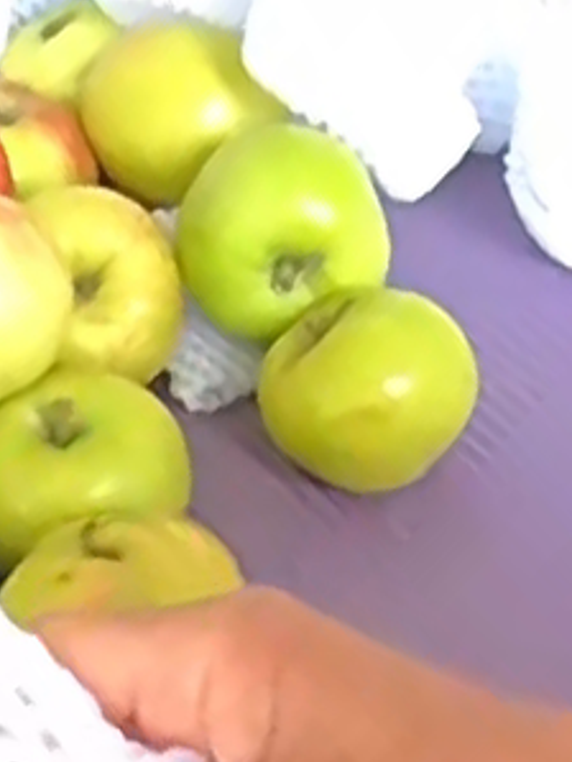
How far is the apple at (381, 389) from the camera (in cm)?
45.0
